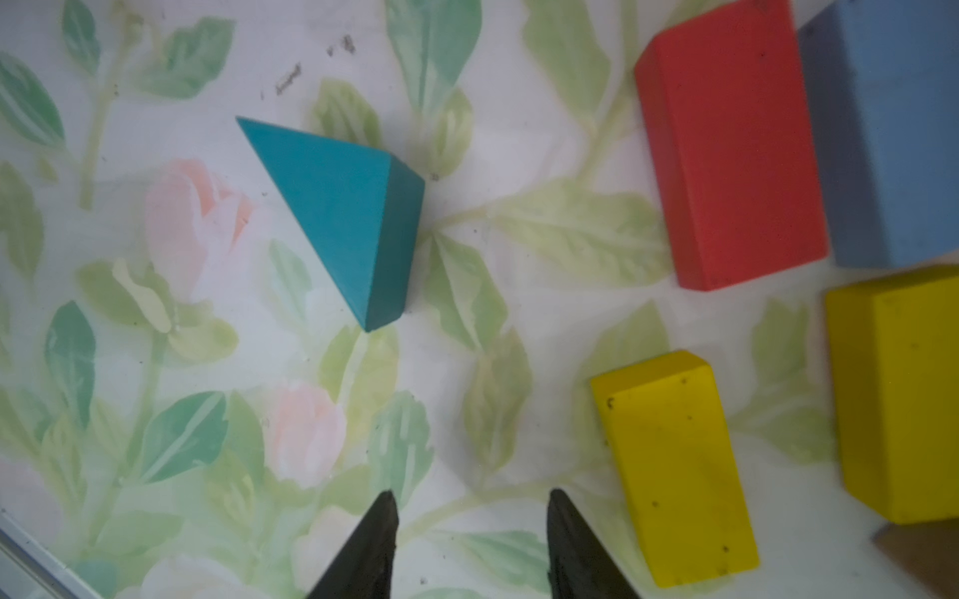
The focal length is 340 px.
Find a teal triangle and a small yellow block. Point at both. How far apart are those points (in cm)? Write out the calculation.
Teal triangle: at (331, 177), depth ≈ 8.1 cm
Small yellow block: at (657, 400), depth ≈ 9.5 cm
Difference across the image ≈ 10.2 cm
Depth difference = 9.5 − 8.1 = 1.4 cm
Straight-line distance = √(difference across the image² + depth difference²) = √(10.2² + 1.4²) = 10.3 cm
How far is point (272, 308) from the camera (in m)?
0.120
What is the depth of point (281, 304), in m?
0.120
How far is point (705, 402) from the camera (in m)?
0.093
